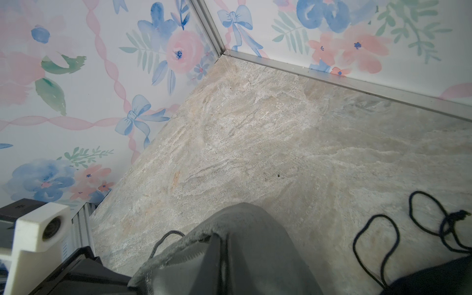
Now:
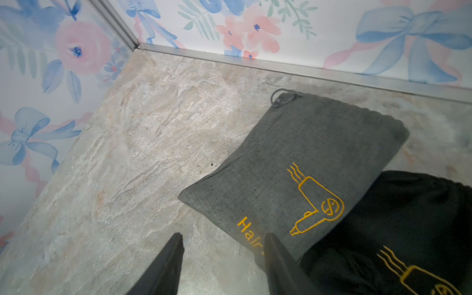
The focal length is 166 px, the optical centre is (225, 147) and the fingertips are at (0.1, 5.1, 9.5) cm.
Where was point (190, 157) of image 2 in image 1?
[258, 163]
